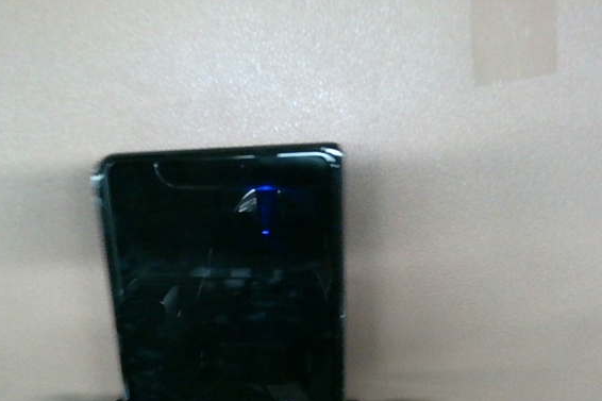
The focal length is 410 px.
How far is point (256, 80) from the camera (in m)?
0.117
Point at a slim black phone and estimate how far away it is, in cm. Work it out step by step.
Location: (222, 236)
Endpoints: (117, 327), (341, 325)
Size in the image = √((341 - 117)² + (327 - 325)²) = 224 px
Actual size ≈ 6.8 cm
Depth = focal length · actual size / size in the image = 410 · 6.8 / 224 = 12.4 cm
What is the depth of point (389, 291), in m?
0.133
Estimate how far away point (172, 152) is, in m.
0.113
